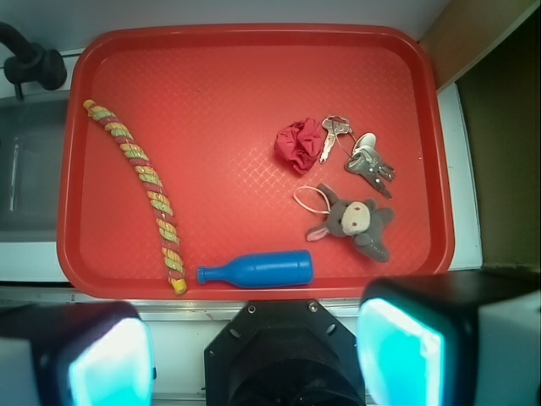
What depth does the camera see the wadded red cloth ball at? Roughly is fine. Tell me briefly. Approximately 0.25 m.
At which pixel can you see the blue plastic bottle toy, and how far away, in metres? (x=258, y=268), 0.26 m
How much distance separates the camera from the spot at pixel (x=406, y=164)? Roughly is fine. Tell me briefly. 0.30 m or so.
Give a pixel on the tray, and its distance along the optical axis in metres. (x=255, y=30), 0.30 m
